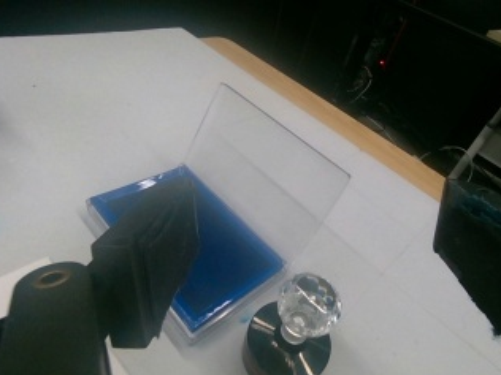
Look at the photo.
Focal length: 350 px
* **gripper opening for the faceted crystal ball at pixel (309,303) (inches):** 1.2
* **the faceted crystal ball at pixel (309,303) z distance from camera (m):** 0.172
